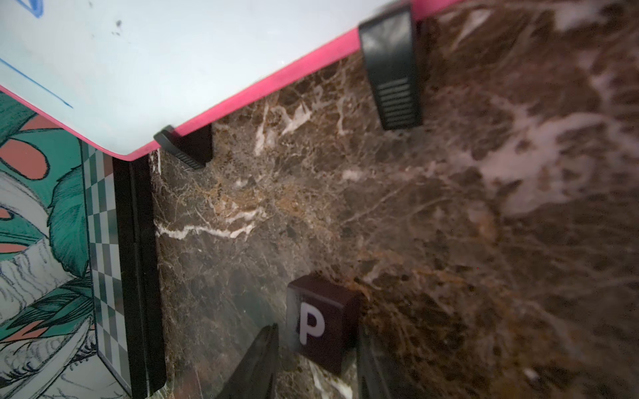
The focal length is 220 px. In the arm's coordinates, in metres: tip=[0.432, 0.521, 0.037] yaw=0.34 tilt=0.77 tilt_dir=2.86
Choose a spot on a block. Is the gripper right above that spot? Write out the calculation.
Block: at (322, 306)
Where the gripper would land: (317, 332)
Error right in the picture ≈ 0.003 m
Error up in the picture ≈ 0.012 m
Picture right, in the arm's axes = (cos(yaw), sin(yaw)) = (cos(0.34), sin(0.34)) = (0.943, 0.333)
Picture up, in the arm's axes = (-sin(yaw), cos(yaw)) = (-0.333, 0.943)
Move = error right * picture right + error up * picture up = 0.003 * (0.943, 0.333) + 0.012 * (-0.333, 0.943) = (-0.001, 0.012) m
Target = tip + move = (0.432, 0.521) + (-0.001, 0.012) = (0.431, 0.533) m
Length of the move = sqrt((-0.001)^2 + 0.012^2) = 0.012 m
Lined up (within 0.02 m)? 0.012 < 0.02, so yes
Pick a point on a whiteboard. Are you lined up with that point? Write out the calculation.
Whiteboard: at (120, 67)
Where the gripper would land: (317, 332)
Error right in the picture ≈ -0.085 m
Error up in the picture ≈ 0.111 m
Picture right, in the arm's axes = (cos(yaw), sin(yaw)) = (cos(0.34), sin(0.34)) = (0.943, 0.333)
Picture up, in the arm's axes = (-sin(yaw), cos(yaw)) = (-0.333, 0.943)
Move = error right * picture right + error up * picture up = -0.085 * (0.943, 0.333) + 0.111 * (-0.333, 0.943) = (-0.117, 0.076) m
Target = tip + move = (0.432, 0.521) + (-0.117, 0.076) = (0.315, 0.597) m
Length of the move = sqrt((-0.117)^2 + 0.076^2) = 0.140 m
Lined up (within 0.02 m)? 0.140 >= 0.02, so no
